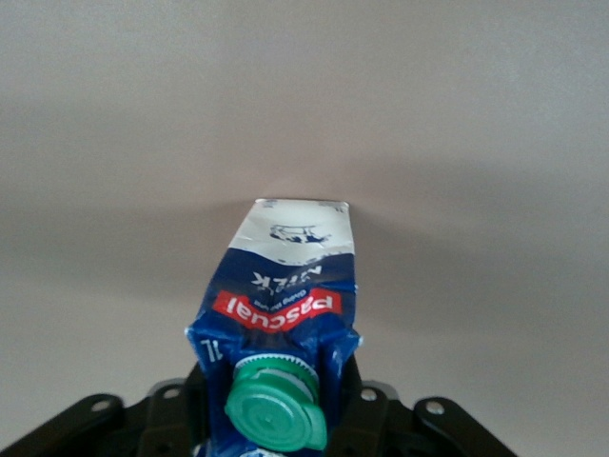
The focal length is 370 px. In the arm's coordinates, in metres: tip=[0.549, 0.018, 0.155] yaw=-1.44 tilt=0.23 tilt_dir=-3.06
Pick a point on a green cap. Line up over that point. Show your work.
Green cap: pixel (275, 407)
Going straight down, the gripper lands at: (282, 364)
Error right in the image ~ 0.000 m
Error up in the image ~ 0.018 m (as if seen from straight overhead; perspective puts the point's pixel below the landing spot)
Image right, in the arm's axes = (cos(yaw), sin(yaw)) = (cos(-1.44), sin(-1.44)) = (0.130, -0.991)
Image up, in the arm's axes = (-sin(yaw), cos(yaw)) = (0.991, 0.130)
Move = error right * image right + error up * image up = 0.000 * (0.130, -0.991) + 0.018 * (0.991, 0.130) = (0.018, 0.002) m
Goal = tip + move = (0.549, 0.018) + (0.018, 0.002) = (0.567, 0.020) m
Distance to move = sqrt(0.018**2 + 0.002**2) = 0.018 m
Lined up to begin with (within 0.02 m)? 0.018 < 0.02, so yes
